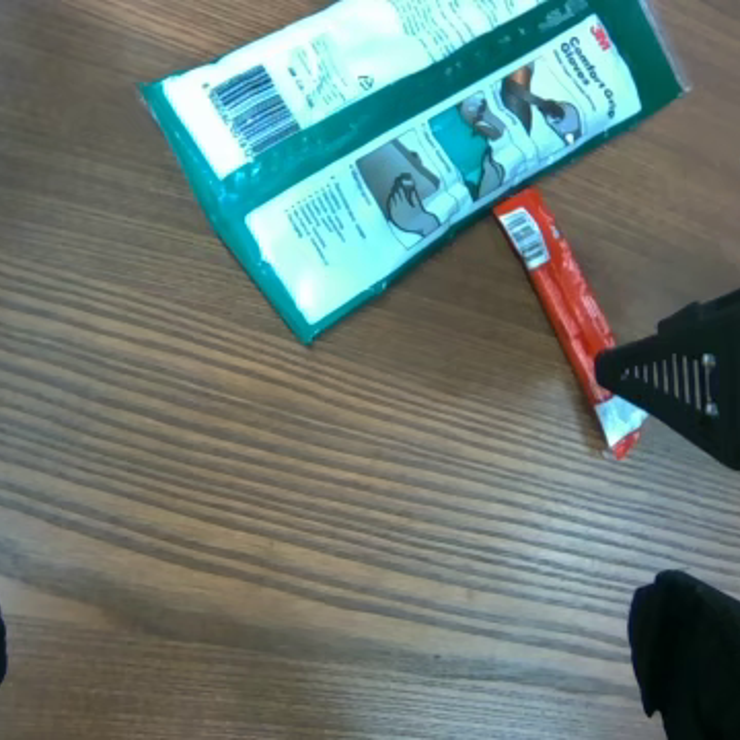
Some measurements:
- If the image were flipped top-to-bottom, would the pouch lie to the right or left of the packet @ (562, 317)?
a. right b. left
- b
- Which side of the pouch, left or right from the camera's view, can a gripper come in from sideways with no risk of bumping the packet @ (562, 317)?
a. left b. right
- a
